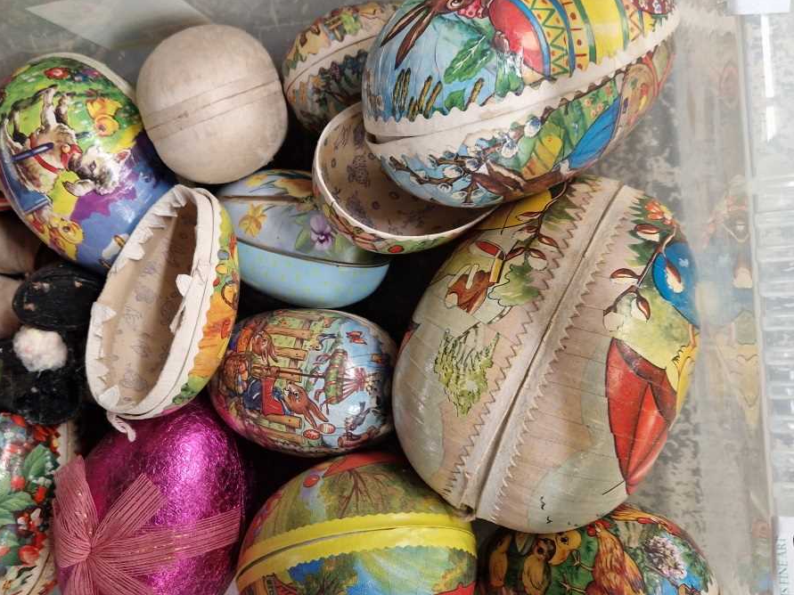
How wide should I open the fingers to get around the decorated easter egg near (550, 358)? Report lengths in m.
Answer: 0.152 meters.
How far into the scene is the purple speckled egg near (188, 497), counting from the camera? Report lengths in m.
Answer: 0.483 meters.
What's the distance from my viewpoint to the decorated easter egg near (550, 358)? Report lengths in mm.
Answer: 405 millimeters.
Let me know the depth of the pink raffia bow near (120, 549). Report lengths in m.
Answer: 0.479 meters.
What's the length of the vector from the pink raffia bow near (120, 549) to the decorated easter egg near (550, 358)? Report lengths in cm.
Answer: 22.7 centimeters.
